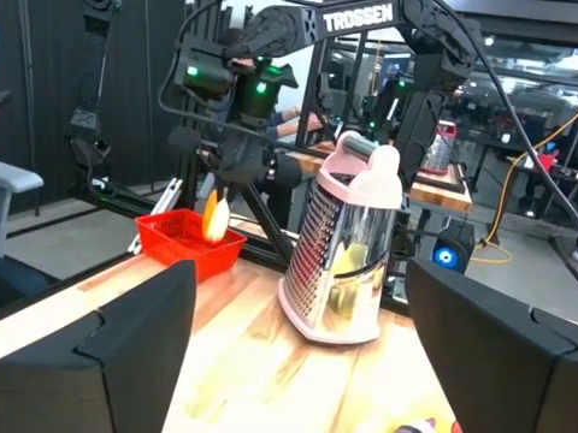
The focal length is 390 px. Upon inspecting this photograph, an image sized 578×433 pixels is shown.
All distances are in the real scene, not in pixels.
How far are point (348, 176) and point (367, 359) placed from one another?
0.23m

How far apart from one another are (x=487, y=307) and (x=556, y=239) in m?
5.17

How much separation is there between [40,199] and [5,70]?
84.9 cm

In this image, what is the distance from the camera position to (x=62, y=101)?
8.558ft

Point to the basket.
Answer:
(187, 236)

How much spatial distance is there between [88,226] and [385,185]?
2609 millimetres

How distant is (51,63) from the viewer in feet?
8.11

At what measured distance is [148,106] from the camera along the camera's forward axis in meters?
3.17

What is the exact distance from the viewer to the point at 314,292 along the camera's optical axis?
0.49 m

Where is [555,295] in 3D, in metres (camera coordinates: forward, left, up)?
(2.993, -1.996, -0.591)

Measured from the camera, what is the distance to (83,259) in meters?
2.20

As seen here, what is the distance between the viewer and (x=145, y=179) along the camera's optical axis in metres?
3.33

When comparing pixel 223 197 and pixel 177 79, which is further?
pixel 223 197

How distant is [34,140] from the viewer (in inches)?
98.03

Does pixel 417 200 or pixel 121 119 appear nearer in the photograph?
pixel 417 200

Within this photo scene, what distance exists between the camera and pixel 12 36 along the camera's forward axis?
2211 mm

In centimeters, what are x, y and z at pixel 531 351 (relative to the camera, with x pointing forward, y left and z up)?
(6.5, -4.0, -2.2)

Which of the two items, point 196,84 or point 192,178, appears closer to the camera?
point 196,84
